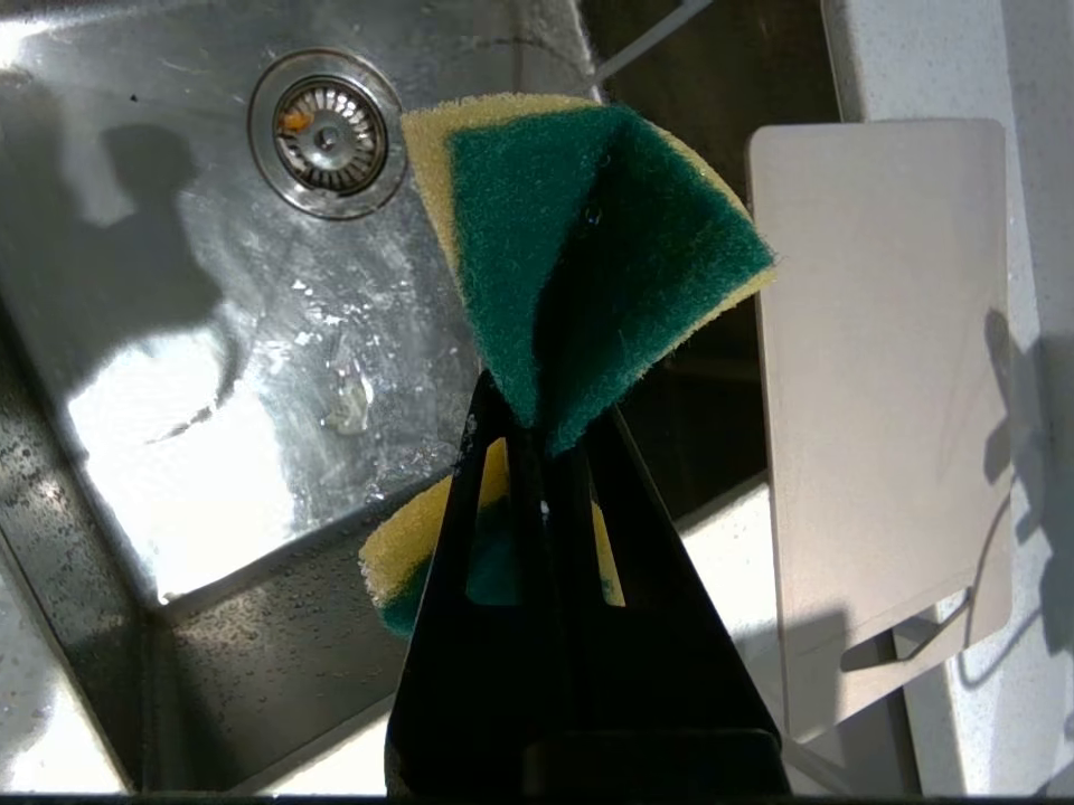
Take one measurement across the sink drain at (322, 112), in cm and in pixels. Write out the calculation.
Actual size ~ 11.7 cm
Edge pixels: (313, 50), (338, 218)
Apparent size = sqrt((338 - 313)**2 + (218 - 50)**2) = 170 px
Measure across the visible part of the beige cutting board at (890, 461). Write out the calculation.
Actual size ~ 37.8 cm
Edge pixels: (875, 123), (901, 684)
Apparent size = sqrt((901 - 875)**2 + (684 - 123)**2) = 562 px
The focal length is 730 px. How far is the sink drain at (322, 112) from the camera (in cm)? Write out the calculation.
Distance = focal length * actual size / apparent size = 730 * 11.7 / 170 = 50.2 cm
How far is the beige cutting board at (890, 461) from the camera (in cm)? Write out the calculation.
Distance = focal length * actual size / apparent size = 730 * 37.8 / 562 = 49.1 cm
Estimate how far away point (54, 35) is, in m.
0.436
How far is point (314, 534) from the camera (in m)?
0.524
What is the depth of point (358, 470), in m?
0.537
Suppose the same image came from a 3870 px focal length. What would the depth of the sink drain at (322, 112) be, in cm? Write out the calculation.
Distance = focal length * actual size / apparent size = 3870 * 11.7 / 170 = 266.3 cm
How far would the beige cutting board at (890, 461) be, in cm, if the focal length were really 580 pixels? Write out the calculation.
Distance = focal length * actual size / apparent size = 580 * 37.8 / 562 = 39.0 cm
